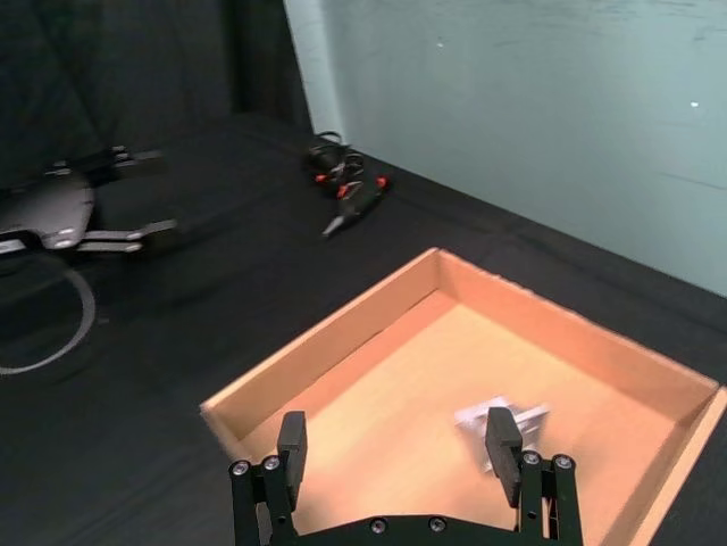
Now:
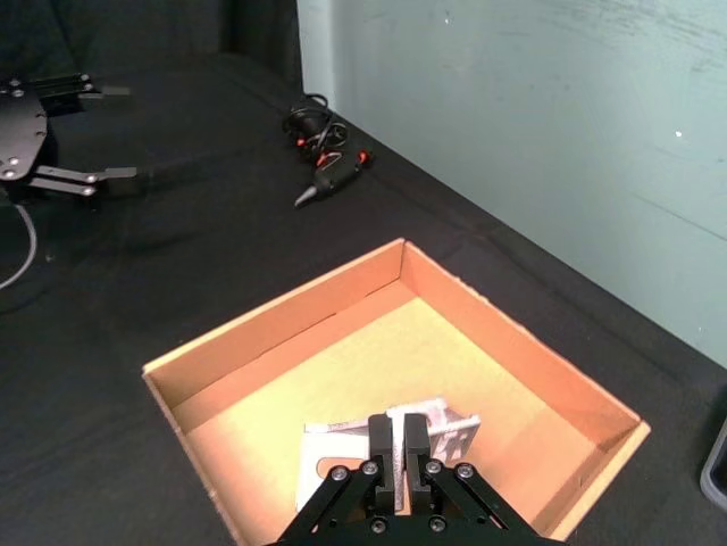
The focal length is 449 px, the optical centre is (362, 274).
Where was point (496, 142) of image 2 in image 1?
[510, 149]
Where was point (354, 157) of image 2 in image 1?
[373, 183]
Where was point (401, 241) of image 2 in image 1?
[434, 250]
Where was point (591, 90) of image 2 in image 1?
[594, 80]
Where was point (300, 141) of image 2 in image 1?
[320, 177]
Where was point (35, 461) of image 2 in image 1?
[116, 510]
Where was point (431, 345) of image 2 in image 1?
[481, 346]
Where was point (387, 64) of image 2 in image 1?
[390, 95]
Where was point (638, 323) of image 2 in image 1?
[693, 294]
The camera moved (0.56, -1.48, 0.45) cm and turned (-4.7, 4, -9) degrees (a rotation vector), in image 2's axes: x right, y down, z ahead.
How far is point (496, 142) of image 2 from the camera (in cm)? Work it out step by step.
In image 1: (510, 149)
Lens distortion: small
Without the rotation = (510, 149) rotated by (4.7, -4, 9) degrees = (500, 134)
Disparity in y = 134 - 142 = -8 px, too small to triangulate
Depth by eye ≈ 74.3 cm
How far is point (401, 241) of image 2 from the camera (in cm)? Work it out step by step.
In image 1: (434, 250)
Lens distortion: small
Without the rotation = (434, 250) rotated by (4.7, -4, 9) degrees = (408, 222)
Disparity in y = 222 - 241 = -19 px
Pixels from centre = 222 - 274 = -52 px
Depth = (focal length * move down - pixels from centre * move ahead) / disparity = (449 * (-1.48) - (-52) * 0.45) / (-19) = (-664.52 - (-23.4)) / (-19) = -641.12 / (-19) = 33.7 cm
